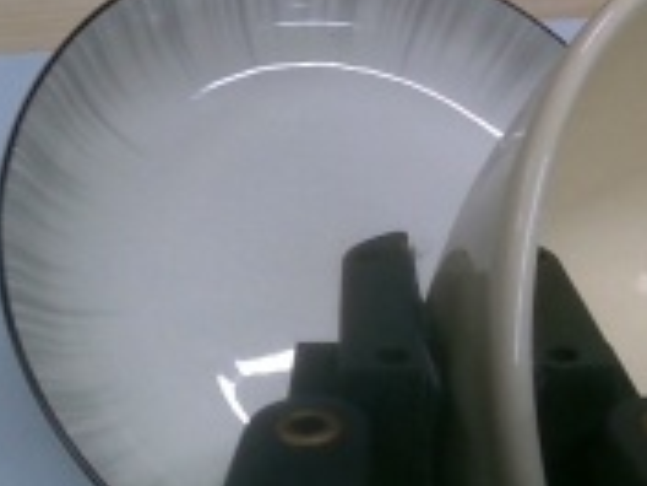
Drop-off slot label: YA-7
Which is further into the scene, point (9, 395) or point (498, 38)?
point (498, 38)

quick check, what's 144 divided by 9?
144 divided by 9 is 16.

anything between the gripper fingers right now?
Yes, the rim of a glossy cream-coloured dish is between them.

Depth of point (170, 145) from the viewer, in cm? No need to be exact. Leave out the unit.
21

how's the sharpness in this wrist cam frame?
Soft and a bit blurry

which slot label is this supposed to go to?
YA-7

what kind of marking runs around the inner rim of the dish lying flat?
Grey radiating streaks

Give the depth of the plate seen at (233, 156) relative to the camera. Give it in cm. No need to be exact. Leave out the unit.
22

